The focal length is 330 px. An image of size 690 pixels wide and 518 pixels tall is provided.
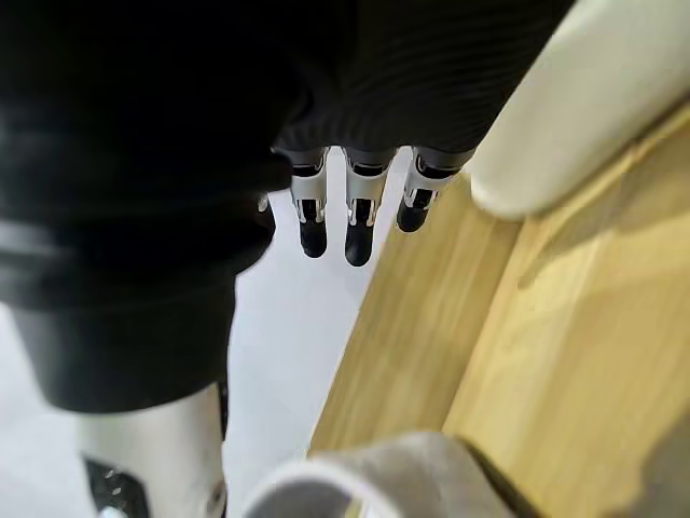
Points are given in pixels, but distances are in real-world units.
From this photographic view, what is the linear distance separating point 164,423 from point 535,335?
0.118m

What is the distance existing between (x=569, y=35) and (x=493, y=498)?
148 mm

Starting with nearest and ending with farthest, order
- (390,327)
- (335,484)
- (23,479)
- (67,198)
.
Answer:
(67,198) → (335,484) → (390,327) → (23,479)

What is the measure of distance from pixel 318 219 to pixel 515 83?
92 mm

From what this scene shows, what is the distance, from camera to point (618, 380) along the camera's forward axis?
7.5cm

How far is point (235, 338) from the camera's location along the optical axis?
259mm

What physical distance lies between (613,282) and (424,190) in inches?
2.60

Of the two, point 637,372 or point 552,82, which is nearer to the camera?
point 637,372

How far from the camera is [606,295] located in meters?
0.090

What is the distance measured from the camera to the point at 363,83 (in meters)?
0.052

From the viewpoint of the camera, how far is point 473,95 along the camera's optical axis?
6.1cm

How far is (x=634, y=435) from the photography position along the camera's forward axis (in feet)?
0.214

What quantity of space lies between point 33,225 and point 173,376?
26 millimetres

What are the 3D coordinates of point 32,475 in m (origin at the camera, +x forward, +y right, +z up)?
(0.291, -0.279, -0.185)

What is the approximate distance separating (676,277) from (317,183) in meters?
0.103

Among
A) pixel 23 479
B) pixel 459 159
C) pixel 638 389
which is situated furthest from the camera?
pixel 23 479

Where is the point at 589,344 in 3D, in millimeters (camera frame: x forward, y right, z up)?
(88, 70, -19)

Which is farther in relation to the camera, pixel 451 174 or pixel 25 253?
pixel 451 174

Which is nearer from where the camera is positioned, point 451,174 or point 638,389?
point 638,389

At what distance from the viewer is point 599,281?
0.095m

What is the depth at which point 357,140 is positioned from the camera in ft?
0.251

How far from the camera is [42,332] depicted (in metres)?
0.042

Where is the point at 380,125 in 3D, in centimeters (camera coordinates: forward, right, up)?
(6.9, 1.0, 3.2)
